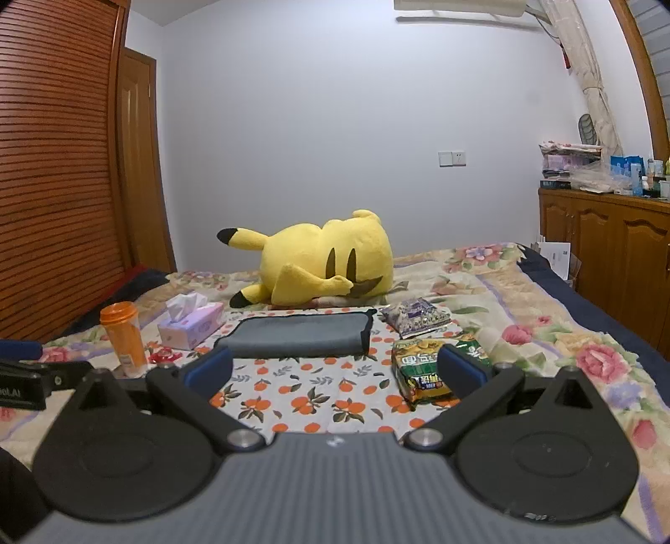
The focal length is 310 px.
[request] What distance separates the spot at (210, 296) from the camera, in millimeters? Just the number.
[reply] 1008
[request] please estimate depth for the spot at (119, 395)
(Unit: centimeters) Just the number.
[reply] 6.1
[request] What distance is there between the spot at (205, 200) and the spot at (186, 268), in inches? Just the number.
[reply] 21.1
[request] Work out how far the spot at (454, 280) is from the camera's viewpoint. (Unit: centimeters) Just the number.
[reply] 90.3
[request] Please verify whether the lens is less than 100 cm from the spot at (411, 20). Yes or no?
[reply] No
